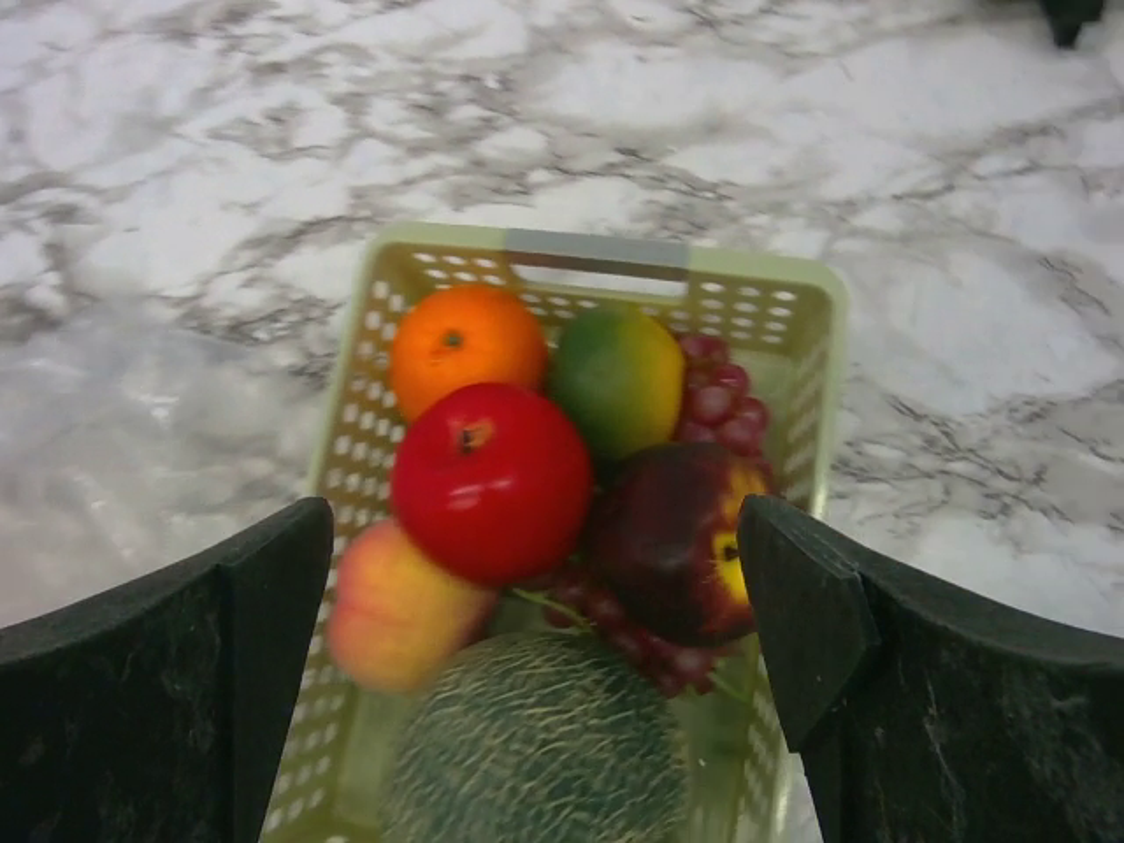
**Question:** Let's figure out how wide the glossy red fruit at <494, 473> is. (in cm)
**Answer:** 7.7

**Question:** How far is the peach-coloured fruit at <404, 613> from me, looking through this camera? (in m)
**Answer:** 0.282

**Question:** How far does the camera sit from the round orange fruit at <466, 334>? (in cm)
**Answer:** 30.1

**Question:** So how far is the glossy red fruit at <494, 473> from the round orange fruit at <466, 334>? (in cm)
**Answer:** 8.1

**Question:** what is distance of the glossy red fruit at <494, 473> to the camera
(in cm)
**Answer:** 24.6

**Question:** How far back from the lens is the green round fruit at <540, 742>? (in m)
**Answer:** 0.224

